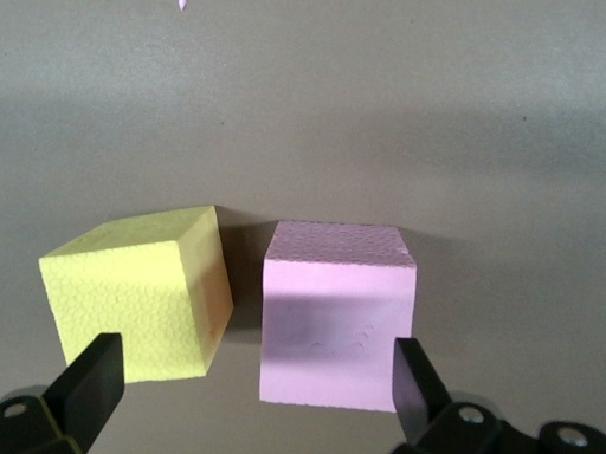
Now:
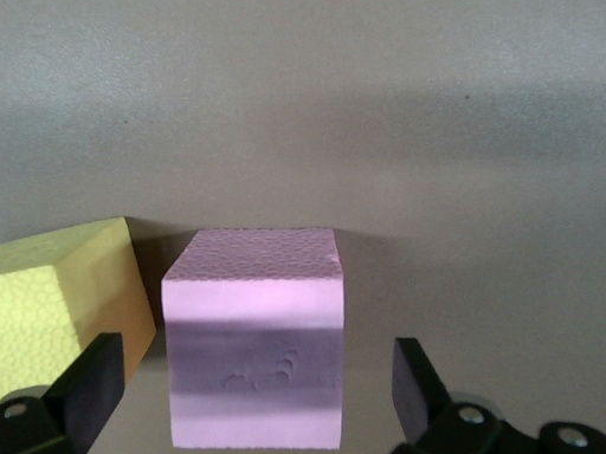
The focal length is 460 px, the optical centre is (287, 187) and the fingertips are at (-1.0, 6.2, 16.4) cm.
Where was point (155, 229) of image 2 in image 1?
[239, 218]
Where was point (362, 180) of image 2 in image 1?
[426, 186]
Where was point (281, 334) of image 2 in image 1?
[361, 311]
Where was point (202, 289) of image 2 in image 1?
[298, 269]
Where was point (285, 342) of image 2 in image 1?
[364, 318]
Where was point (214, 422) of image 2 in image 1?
[296, 382]
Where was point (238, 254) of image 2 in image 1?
[321, 243]
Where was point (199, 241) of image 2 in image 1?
[282, 230]
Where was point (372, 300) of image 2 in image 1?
[426, 292]
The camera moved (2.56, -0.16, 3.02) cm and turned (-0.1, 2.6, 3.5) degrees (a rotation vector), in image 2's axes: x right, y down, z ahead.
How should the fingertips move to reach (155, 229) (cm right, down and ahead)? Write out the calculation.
In image 1: (239, 218)
Lens distortion: small
Corrected for the turn = (239, 218) rotated by (0.1, -2.6, -3.5) degrees = (220, 221)
Parallax in x = 220 − 155 = 65 px
Pixels from centre = 220 − 287 = -67 px
Depth = (focal length × move right − pixels from centre × move ahead) / parallax = (460 × 2.56 − (-67) × 3.02) / 65 = (1177.6 − (-202.34)) / 65 = 1379.94 / 65 = 21.2 cm
Right of the camera = (x − centre x) × depth / focal length = (155 − 287) × 21.2 / 460 = -6.1 cm
Down from the camera = (y − centre y) × depth / focal length = (229 − 187) × 21.2 / 460 = 1.9 cm
Offset = (right, down, depth) − fingertips = (-6.1, 1.9, 21.2) − (-1.0, 6.2, 16.4) = (-5.1, -4.3, 4.8) cm
Between the fingers? no
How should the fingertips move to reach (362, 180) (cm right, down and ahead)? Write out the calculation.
In image 1: (426, 186)
Lens distortion: small
Corrected for the turn = (426, 186) rotated by (0.1, -2.6, -3.5) degrees = (403, 177)
Parallax in x = 403 − 362 = 41 px
Pixels from centre = 403 − 287 = 116 px
Depth = (focal length × move right − pixels from centre × move ahead) / parallax = (460 × 2.56 − 116 × 3.02) / 41 = (1177.6 − 350.32) / 41 = 827.28 / 41 = 20.2 cm
Right of the camera = (x − centre x) × depth / focal length = (362 − 287) × 20.2 / 460 = 3.3 cm
Down from the camera = (y − centre y) × depth / focal length = (180 − 187) × 20.2 / 460 = -0.3 cm
Offset = (right, down, depth) − fingertips = (3.3, -0.3, 20.2) − (-1.0, 6.2, 16.4) = (4.3, -6.5, 3.8) cm
Between the fingers? no
